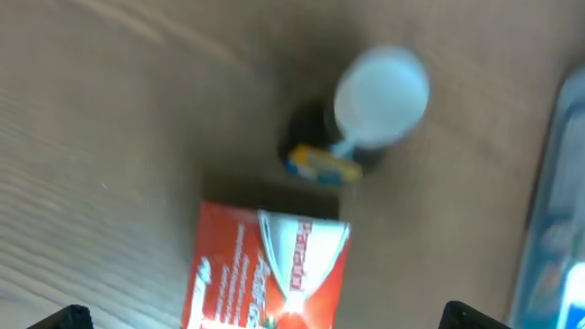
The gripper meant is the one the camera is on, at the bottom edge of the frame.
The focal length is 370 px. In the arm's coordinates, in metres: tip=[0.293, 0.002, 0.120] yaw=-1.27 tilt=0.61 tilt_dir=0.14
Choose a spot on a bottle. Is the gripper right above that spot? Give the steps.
Bottle: at (378, 98)
Spot straight below the gripper: (234, 284)
Gap right in the image ≈ 0.046 m
Gap up in the image ≈ 0.073 m
Image right, in the arm's axes = (cos(yaw), sin(yaw)) = (cos(-1.27), sin(-1.27)) = (0.296, -0.955)
Image up, in the arm's axes = (-sin(yaw), cos(yaw)) = (0.955, 0.296)
Move = gap right × image right + gap up × image up = 0.046 × (0.296, -0.955) + 0.073 × (0.955, 0.296) = (0.083, -0.022) m
Goal = tip + move = (0.293, 0.002) + (0.083, -0.022) = (0.376, -0.020) m
Distance to move = √(0.083² + (-0.022)²) = 0.086 m
Lined up (within 0.02 m)? 0.086 ≥ 0.02, so no
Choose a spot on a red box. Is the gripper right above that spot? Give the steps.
Red box: at (270, 276)
Spot straight below the gripper: (234, 284)
Gap right in the image ≈ 0.019 m
Gap up in the image ≈ 0.005 m
Image right, in the arm's axes = (cos(yaw), sin(yaw)) = (cos(-1.27), sin(-1.27)) = (0.296, -0.955)
Image up, in the arm's axes = (-sin(yaw), cos(yaw)) = (0.955, 0.296)
Move = gap right × image right + gap up × image up = 0.019 × (0.296, -0.955) + 0.005 × (0.955, 0.296) = (0.010, -0.017) m
Goal = tip + move = (0.293, 0.002) + (0.010, -0.017) = (0.303, -0.015) m
Distance to move = √(0.010² + (-0.017)²) = 0.01972 m
Lined up (within 0.02 m)? 0.01972 < 0.02, so yes
